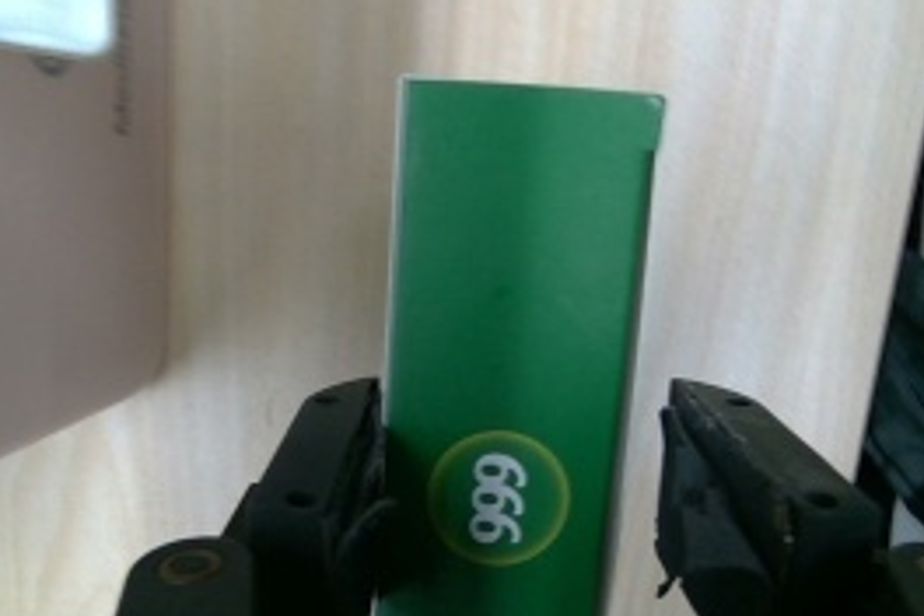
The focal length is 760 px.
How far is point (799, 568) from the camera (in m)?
0.074
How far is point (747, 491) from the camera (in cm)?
8.4
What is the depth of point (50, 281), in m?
0.165
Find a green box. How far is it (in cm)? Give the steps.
Position in the image: (526, 159)
Opposite edges: (389, 447), (613, 460)
Span in pixels = sqrt((613 - 389)**2 + (460 - 447)**2) = 224 px
True span ~ 2.4 cm
Distance = focal length * true span / span in pixels = 760 * 2.4 / 224 = 8.1 cm
